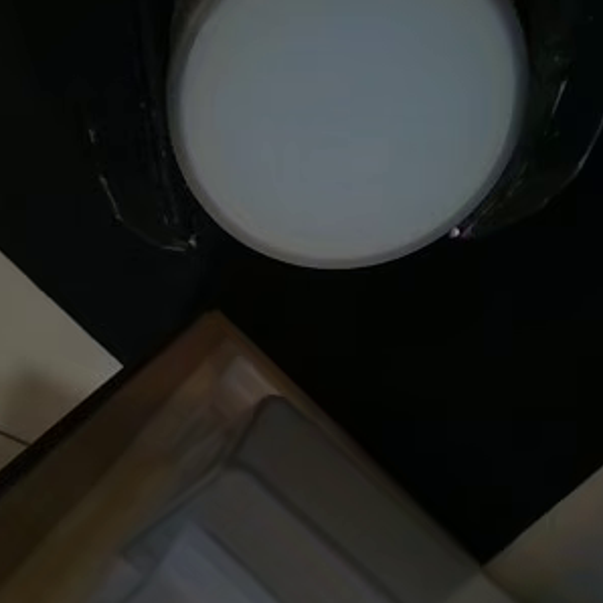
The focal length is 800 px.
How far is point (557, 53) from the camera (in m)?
0.076
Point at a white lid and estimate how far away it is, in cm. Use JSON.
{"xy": [349, 69], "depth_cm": 7.2}
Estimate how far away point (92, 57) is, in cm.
7.5
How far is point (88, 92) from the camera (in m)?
0.078
